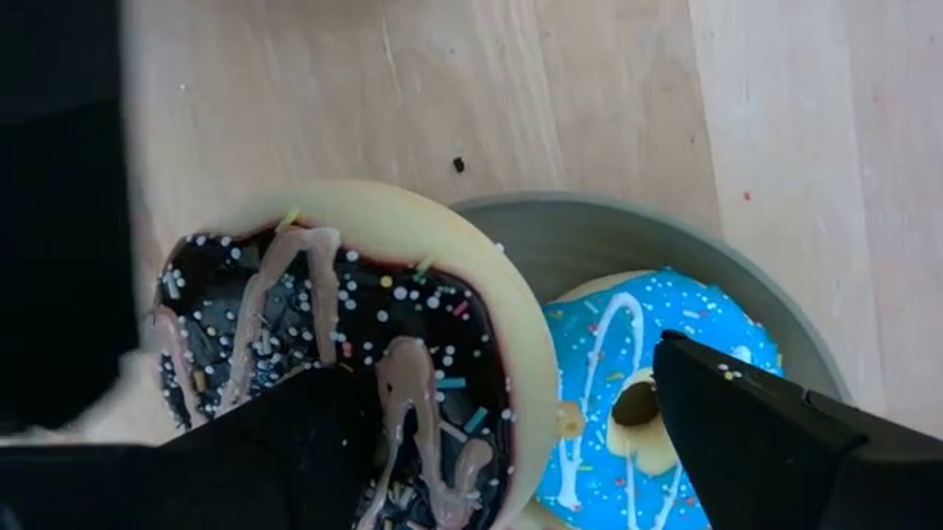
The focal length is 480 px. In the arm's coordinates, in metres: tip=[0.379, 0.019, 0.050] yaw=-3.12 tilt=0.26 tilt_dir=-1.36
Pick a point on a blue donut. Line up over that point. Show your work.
Blue donut: pixel (597, 326)
Where the gripper would land: (520, 347)
Error right in the picture: about 0.020 m
Error up in the picture: about 0.002 m
Picture right, in the arm's axes = (cos(yaw), sin(yaw)) = (cos(-3.12), sin(-3.12)) = (-1.000, -0.022)
Picture up, in the arm's axes = (-sin(yaw), cos(yaw)) = (0.022, -1.000)
Move = error right * picture right + error up * picture up = 0.020 * (-1.000, -0.022) + 0.002 * (0.022, -1.000) = (-0.020, -0.002) m
Target = tip + move = (0.379, 0.019) + (-0.020, -0.002) = (0.359, 0.017) m
Distance to move = sqrt((-0.020)^2 + (-0.002)^2) = 0.02010 m
Lined up to begin with (within 0.02 m)? 0.02010 >= 0.02, so no
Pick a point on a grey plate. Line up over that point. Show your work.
Grey plate: pixel (575, 236)
Where the gripper would land: (520, 347)
Error right in the picture: about 0.018 m
Error up in the picture: about 0.024 m
Picture right, in the arm's axes = (cos(yaw), sin(yaw)) = (cos(-3.12), sin(-3.12)) = (-1.000, -0.022)
Picture up, in the arm's axes = (-sin(yaw), cos(yaw)) = (0.022, -1.000)
Move = error right * picture right + error up * picture up = 0.018 * (-1.000, -0.022) + 0.024 * (0.022, -1.000) = (-0.017, -0.024) m
Target = tip + move = (0.379, 0.019) + (-0.017, -0.024) = (0.362, -0.005) m
Distance to move = sqrt((-0.017)^2 + (-0.024)^2) = 0.029 m
Lined up to begin with (within 0.02 m)? 0.029 >= 0.02, so no
